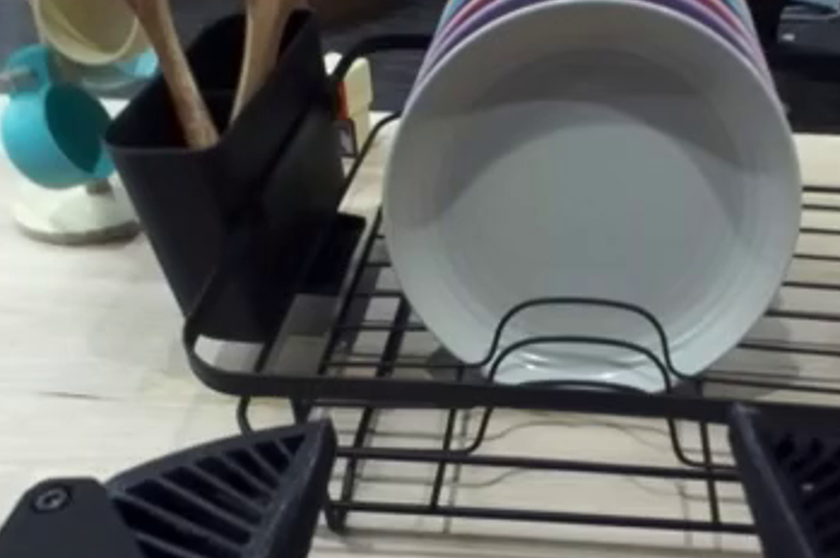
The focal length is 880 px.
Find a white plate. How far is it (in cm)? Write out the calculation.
Pixel: (593, 167)
Opposite edges: (389, 171), (800, 194)
Span in the image = sqrt((800 - 389)**2 + (194 - 171)**2) = 412 px
Real span ~ 17.1 cm
Distance = focal length * real span / span in the image = 880 * 17.1 / 412 = 36.5 cm
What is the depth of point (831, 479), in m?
0.154
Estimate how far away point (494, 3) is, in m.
0.360
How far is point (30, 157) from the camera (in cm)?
46.1
